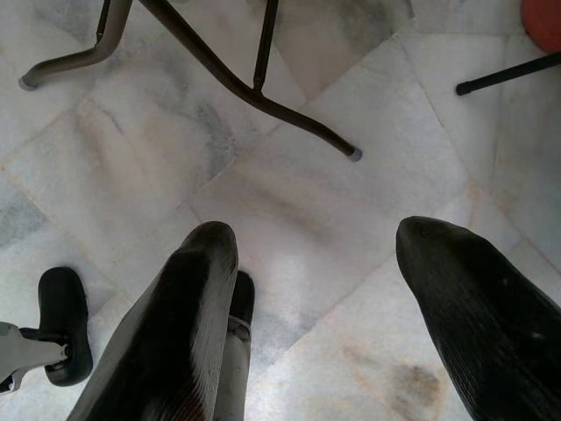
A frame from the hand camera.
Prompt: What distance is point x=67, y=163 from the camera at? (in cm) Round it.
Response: 64cm from the camera.

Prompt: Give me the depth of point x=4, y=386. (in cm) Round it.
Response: It's roughly 42cm from the lens.

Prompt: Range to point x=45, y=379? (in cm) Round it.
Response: Looks like 60cm.

